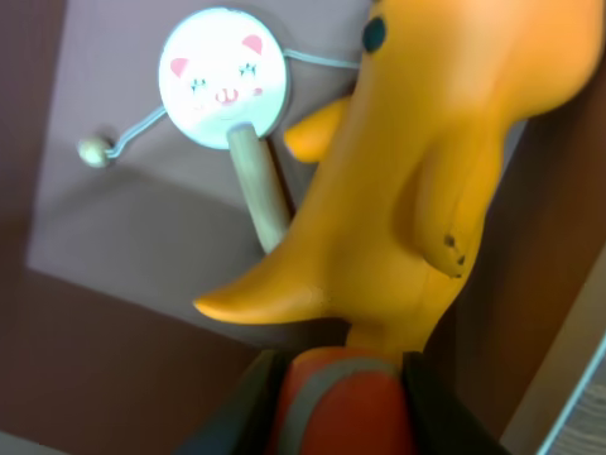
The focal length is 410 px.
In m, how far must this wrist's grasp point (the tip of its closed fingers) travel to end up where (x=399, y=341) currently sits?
0.026

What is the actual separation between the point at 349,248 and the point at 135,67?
0.122 metres

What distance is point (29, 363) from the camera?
147 mm

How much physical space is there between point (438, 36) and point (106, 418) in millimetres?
149

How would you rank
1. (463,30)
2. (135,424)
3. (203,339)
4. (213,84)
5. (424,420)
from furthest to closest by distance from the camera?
1. (203,339)
2. (213,84)
3. (135,424)
4. (463,30)
5. (424,420)

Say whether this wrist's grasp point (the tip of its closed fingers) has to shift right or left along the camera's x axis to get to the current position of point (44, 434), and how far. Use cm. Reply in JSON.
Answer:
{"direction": "left", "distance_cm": 8.2}

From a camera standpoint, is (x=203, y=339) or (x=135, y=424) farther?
(x=203, y=339)

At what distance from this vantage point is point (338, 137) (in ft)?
0.397

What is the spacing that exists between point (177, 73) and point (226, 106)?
2.3cm

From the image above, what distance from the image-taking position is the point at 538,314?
0.341ft

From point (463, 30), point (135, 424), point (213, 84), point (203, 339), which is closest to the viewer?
point (463, 30)

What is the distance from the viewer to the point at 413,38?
0.101 meters

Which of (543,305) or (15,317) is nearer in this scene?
(543,305)

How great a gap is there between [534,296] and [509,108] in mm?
52

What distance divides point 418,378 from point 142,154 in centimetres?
15.0

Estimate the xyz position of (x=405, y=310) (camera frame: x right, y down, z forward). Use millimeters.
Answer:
(28, 22, 109)

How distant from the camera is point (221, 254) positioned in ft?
0.609

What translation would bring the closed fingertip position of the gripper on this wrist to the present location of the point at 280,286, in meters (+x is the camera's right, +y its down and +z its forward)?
(-0.014, -0.018, 0.025)

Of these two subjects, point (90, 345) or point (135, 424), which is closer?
point (135, 424)

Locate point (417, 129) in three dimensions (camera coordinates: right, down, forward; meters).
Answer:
(0.029, -0.025, 0.103)

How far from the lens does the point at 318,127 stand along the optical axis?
14.6cm

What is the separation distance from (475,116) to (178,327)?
15.3cm

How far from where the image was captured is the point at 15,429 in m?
0.123

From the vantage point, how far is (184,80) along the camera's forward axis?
0.160 meters

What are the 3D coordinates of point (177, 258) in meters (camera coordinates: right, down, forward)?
(-0.056, 0.014, 0.189)

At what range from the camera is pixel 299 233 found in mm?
123

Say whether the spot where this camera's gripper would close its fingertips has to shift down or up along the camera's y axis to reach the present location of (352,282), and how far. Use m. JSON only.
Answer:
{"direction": "up", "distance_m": 0.019}
